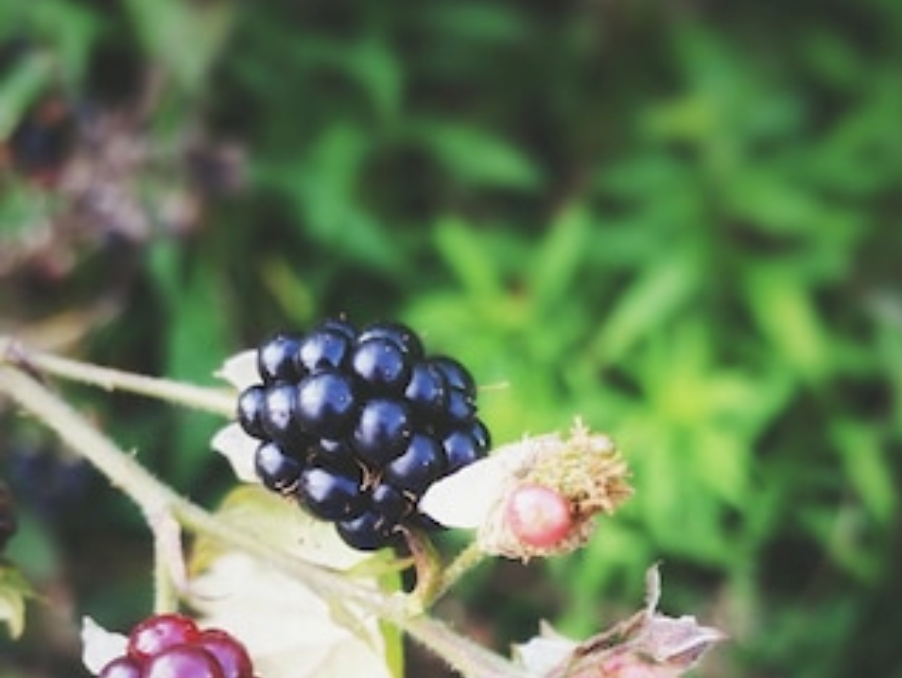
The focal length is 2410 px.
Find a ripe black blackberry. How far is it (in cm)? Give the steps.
Position in the image: (361, 426)
Endpoints: (242, 392), (480, 458)
Span in pixels = sqrt((480 - 242)^2 + (458 - 392)^2) = 247 px
Actual span: about 2.1 cm
Distance = focal length * actual span / span in pixels = 2410 * 2.1 / 247 = 20.5 cm
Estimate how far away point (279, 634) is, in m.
0.220
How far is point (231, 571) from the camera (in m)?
0.221
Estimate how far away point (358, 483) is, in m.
0.204
